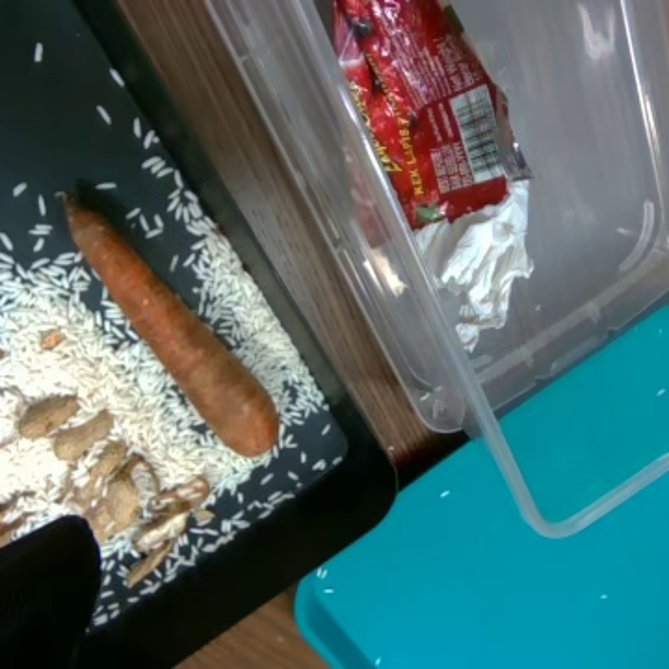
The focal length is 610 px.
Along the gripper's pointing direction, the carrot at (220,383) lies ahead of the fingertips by 5.5 in.
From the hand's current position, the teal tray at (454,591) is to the right.
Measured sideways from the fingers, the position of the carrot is 2.7 in left.
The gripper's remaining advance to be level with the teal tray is 7.7 in.
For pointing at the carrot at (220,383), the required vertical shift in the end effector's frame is down.
